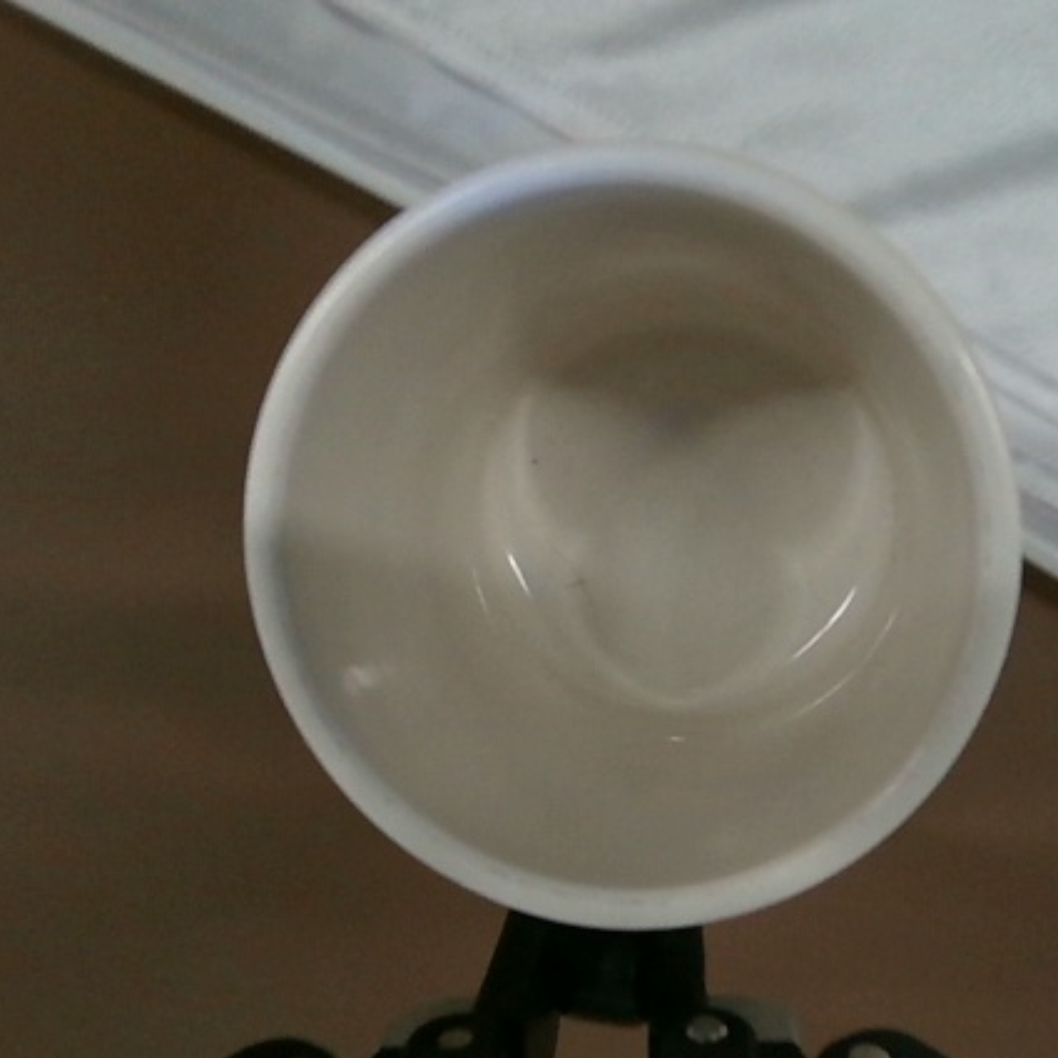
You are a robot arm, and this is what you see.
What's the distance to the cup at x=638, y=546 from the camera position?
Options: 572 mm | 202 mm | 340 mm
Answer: 202 mm
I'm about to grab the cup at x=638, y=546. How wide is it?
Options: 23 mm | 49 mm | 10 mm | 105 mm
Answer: 105 mm
